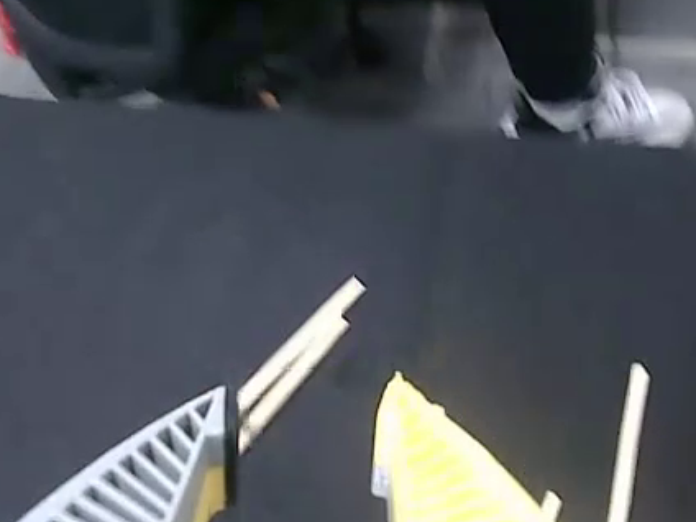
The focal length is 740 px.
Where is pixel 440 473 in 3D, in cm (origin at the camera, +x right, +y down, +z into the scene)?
(1.3, 3.1, 10.9)

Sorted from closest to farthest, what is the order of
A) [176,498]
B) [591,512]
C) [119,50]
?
1. [176,498]
2. [591,512]
3. [119,50]

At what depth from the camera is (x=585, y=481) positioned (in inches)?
13.21

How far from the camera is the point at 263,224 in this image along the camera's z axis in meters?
0.41

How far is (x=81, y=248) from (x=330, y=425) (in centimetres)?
17.4

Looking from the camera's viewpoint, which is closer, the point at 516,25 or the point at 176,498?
the point at 176,498

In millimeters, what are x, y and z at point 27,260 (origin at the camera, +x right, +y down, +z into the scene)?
(-181, -1, 405)

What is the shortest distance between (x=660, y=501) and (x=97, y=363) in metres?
0.27

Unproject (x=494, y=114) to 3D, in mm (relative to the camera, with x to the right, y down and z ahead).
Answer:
(234, -236, 1239)

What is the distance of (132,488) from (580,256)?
32.3cm

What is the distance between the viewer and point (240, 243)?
0.40m

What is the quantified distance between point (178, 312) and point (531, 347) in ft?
0.58

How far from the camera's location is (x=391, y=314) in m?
0.38

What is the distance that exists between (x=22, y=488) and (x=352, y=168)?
0.24 meters

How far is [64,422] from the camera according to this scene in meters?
0.36

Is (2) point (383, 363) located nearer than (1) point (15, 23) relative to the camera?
Yes

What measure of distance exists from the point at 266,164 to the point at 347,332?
4.47 inches

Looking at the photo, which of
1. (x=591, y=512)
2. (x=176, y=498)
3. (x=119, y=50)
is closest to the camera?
(x=176, y=498)

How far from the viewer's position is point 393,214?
40.4cm

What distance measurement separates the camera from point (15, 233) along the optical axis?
41.4 cm

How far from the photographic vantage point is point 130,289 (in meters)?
0.39

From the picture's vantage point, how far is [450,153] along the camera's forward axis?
16.50 inches

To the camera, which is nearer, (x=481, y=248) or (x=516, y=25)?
(x=481, y=248)
